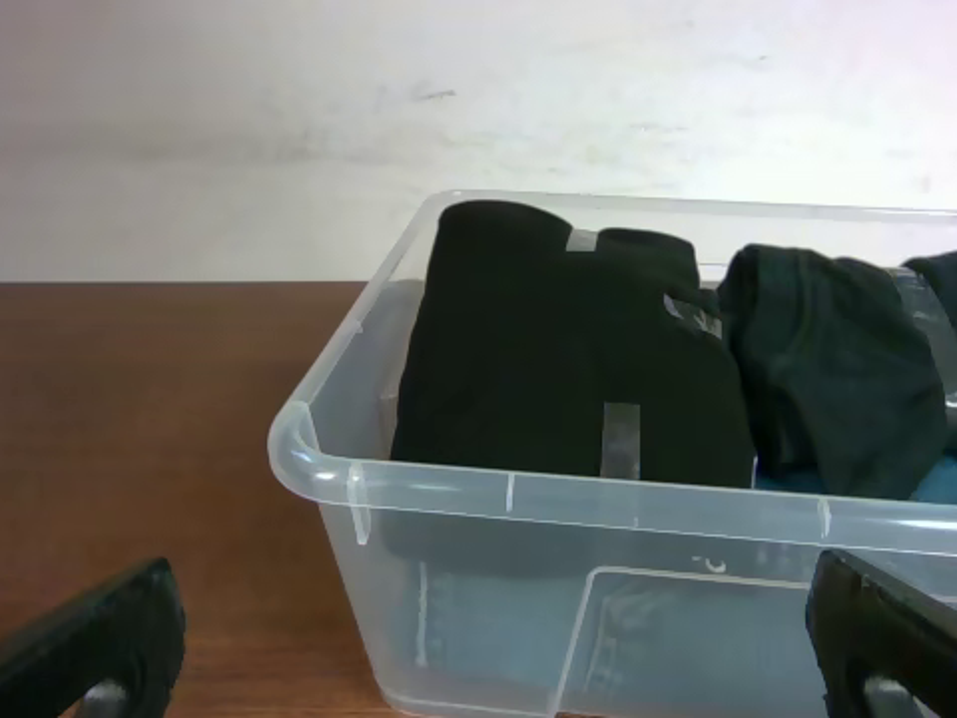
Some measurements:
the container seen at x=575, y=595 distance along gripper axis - 8.3 centimeters
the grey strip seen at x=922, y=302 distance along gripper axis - 19.6 centimeters
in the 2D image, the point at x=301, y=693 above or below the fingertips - Below
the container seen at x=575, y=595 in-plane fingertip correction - Right: 2.5 centimeters; down: 8.8 centimeters
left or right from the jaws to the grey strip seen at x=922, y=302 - Right
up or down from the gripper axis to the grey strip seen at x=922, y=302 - Down
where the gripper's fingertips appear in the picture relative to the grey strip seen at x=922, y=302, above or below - Below
